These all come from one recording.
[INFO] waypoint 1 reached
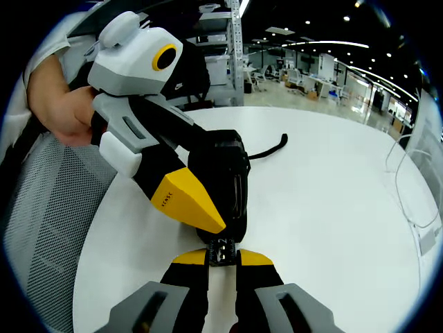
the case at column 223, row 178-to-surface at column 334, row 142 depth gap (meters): 0.16
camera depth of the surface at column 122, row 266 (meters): 0.11
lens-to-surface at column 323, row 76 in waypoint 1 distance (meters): 3.29
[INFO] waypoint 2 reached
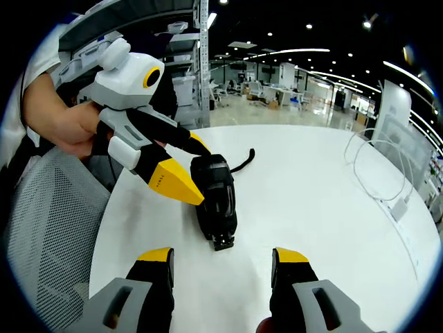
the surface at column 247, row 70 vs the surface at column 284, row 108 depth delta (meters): 0.77
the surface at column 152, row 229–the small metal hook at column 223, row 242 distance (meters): 0.11
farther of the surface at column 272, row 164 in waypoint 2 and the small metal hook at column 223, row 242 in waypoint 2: surface at column 272, row 164 in waypoint 2
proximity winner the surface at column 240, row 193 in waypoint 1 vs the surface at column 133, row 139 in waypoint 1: surface at column 133, row 139 in waypoint 1
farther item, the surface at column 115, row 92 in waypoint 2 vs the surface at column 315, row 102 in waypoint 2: surface at column 315, row 102 in waypoint 2
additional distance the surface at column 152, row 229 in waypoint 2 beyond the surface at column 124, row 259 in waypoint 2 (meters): 0.04
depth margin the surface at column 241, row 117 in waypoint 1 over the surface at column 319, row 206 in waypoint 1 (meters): 0.20
